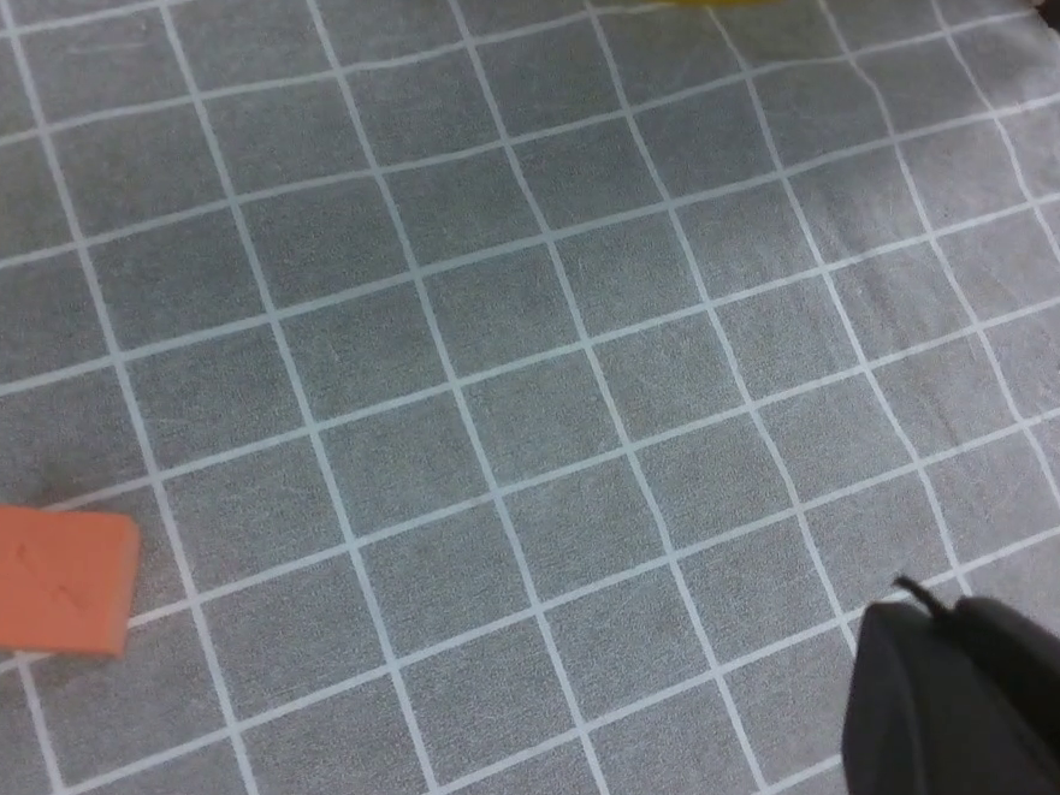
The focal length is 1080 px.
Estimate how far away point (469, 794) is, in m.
0.324
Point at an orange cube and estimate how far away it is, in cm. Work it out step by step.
Pixel: (57, 567)
Edges: (47, 651), (58, 512)
Apparent span = √((58 - 47)² + (651 - 512)²) = 139 px
Real span ≈ 3.5 cm
Distance from the camera = focal length · real span / apparent span = 1080 · 3.5 / 139 = 27.2 cm
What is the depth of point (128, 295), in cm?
34.0
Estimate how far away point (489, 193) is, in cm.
37.9
